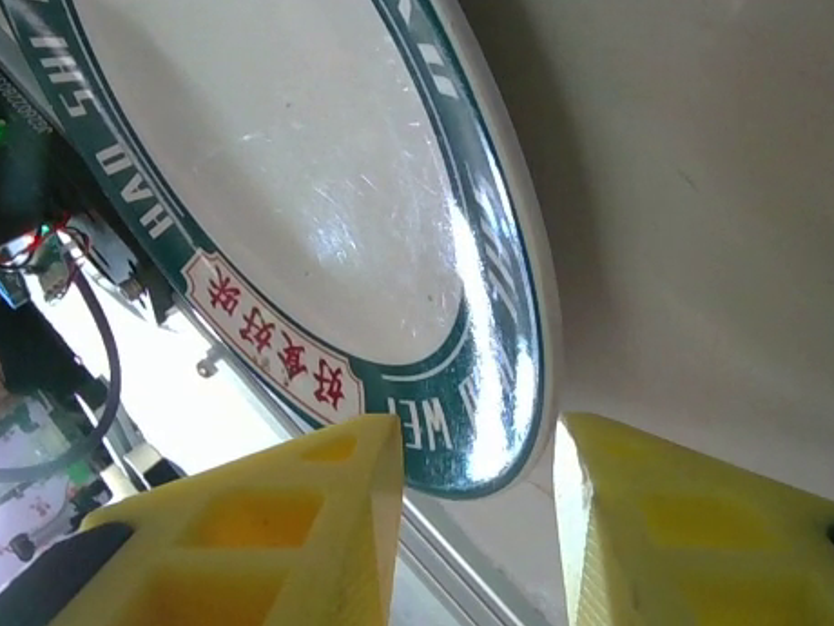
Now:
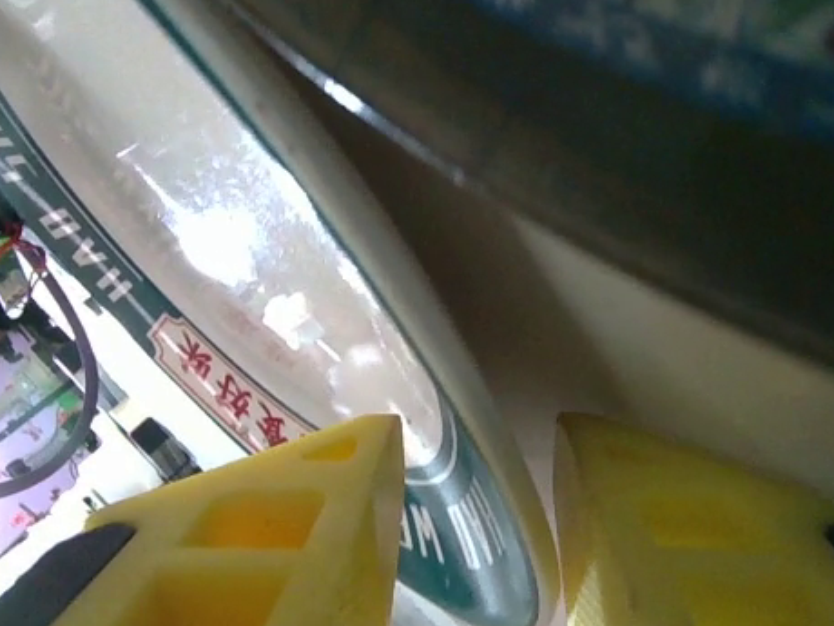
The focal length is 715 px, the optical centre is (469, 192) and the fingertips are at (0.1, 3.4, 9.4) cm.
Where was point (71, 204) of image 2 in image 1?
[127, 139]
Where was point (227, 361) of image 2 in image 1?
[255, 294]
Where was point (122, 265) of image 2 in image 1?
[166, 201]
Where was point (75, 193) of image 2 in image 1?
[132, 128]
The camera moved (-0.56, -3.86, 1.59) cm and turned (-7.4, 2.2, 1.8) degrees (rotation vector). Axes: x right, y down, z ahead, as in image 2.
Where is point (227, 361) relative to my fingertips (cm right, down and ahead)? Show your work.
Match in image 1: (255, 294)
Lens distortion: small
With the camera's turn undone = (255, 294) rotated by (7.4, -2.2, -1.8) degrees = (229, 209)
Disparity in y = 209 - 361 = -152 px
Pixels from centre = 209 - 192 = 17 px
Depth = (focal length · move down - pixels from centre · move ahead) / disparity = (715 · (-3.86) - 17 · 1.59) / (-152) = (-2759.9 - 27.03) / (-152) = -2786.93 / (-152) = 18.3 cm
Right of the camera = (x - centre x) · depth / focal length = (227 - 469) · 18.3 / 715 = -6.2 cm
Down from the camera = (y - centre y) · depth / focal length = (361 - 192) · 18.3 / 715 = 4.3 cm
Offset = (right, down, depth) - fingertips = (-6.2, 4.3, 18.3) - (0.1, 3.4, 9.4) = (-6.3, 0.9, 8.9) cm
If I closed now, would that point be between the fingertips? no
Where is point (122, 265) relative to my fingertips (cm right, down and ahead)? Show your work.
Match in image 1: (166, 201)
Lens distortion: small
With the camera's turn undone = (166, 201) rotated by (7.4, -2.2, -1.8) degrees = (130, 118)
Disparity in y = 118 - 265 = -147 px
Pixels from centre = 118 - 192 = -74 px
Depth = (focal length · move down - pixels from centre · move ahead) / disparity = (715 · (-3.86) - (-74) · 1.59) / (-147) = (-2759.9 - (-117.66)) / (-147) = -2642.24 / (-147) = 18.0 cm
Right of the camera = (x - centre x) · depth / focal length = (122 - 469) · 18.0 / 715 = -8.7 cm
Down from the camera = (y - centre y) · depth / focal length = (265 - 192) · 18.0 / 715 = 1.8 cm
Offset = (right, down, depth) - fingertips = (-8.7, 1.8, 18.0) - (0.1, 3.4, 9.4) = (-8.8, -1.6, 8.6) cm
If I closed now, would that point be between the fingertips? no
